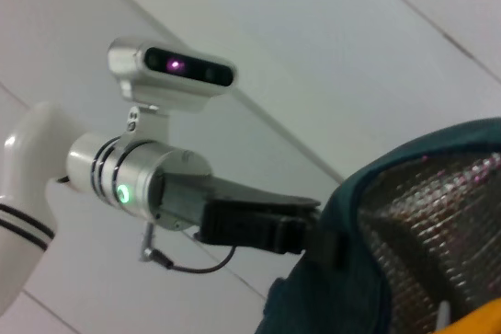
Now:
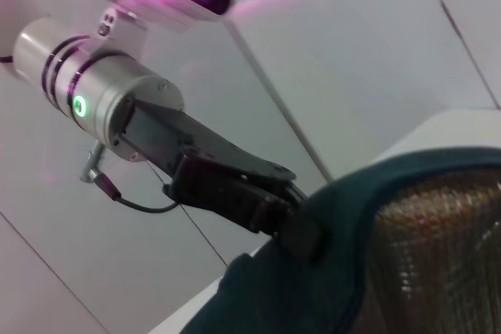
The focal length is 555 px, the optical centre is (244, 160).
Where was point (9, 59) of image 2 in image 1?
[67, 177]
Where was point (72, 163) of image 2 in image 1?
[160, 286]
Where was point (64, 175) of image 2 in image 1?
[156, 299]
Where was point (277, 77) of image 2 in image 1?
[327, 152]
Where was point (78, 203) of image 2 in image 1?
[175, 324]
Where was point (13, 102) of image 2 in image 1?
[96, 243]
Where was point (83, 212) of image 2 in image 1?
[181, 331]
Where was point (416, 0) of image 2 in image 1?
[419, 37]
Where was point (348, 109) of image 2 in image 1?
hidden
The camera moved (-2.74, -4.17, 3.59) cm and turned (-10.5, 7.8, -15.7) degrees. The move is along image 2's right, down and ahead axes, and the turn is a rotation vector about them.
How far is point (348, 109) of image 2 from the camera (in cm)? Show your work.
Match in image 1: hidden, so can't triangulate
Estimated depth ≈ 107.9 cm
